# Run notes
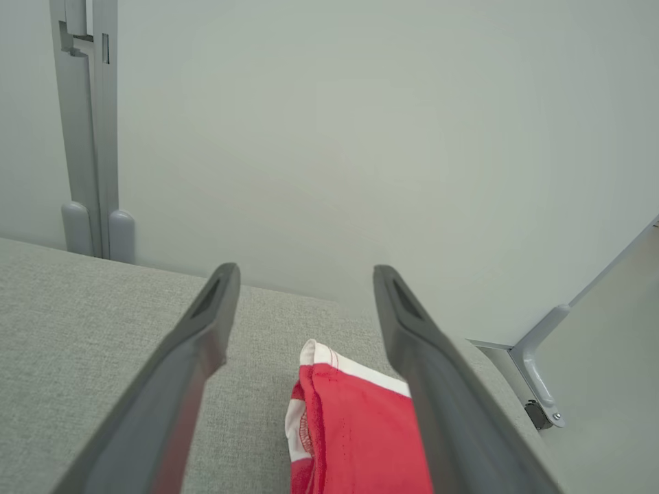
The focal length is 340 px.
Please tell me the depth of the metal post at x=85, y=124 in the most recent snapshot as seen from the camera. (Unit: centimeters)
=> 45.3 cm
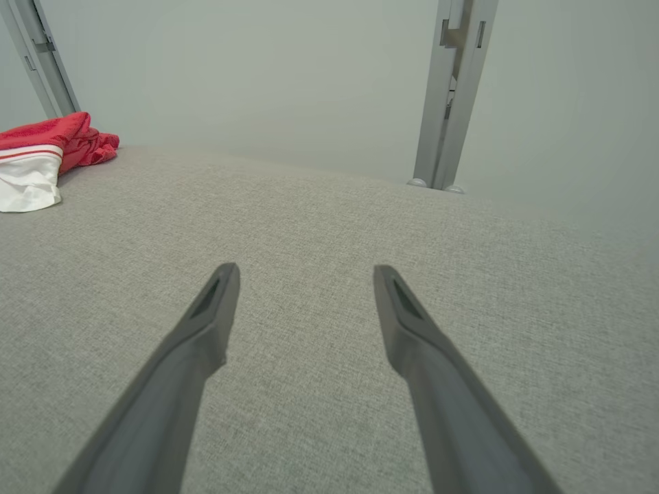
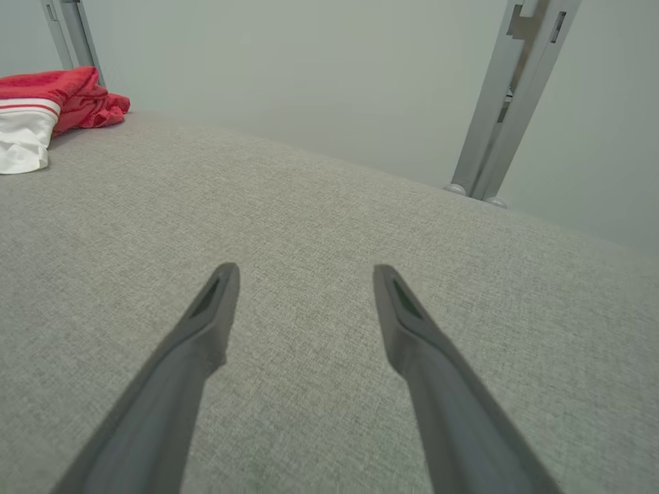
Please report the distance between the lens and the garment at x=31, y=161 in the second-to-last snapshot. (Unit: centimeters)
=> 36.0 cm
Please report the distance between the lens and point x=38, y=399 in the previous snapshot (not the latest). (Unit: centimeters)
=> 17.3 cm
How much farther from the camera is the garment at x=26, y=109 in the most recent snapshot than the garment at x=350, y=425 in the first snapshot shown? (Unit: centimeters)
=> 12.5 cm
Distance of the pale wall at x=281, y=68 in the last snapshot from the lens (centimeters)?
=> 63.1 cm
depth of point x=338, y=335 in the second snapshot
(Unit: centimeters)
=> 20.5 cm
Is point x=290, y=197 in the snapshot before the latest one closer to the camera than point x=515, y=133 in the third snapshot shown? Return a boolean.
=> true
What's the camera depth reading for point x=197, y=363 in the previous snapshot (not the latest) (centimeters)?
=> 7.6 cm
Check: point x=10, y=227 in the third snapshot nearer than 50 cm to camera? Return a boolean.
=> true
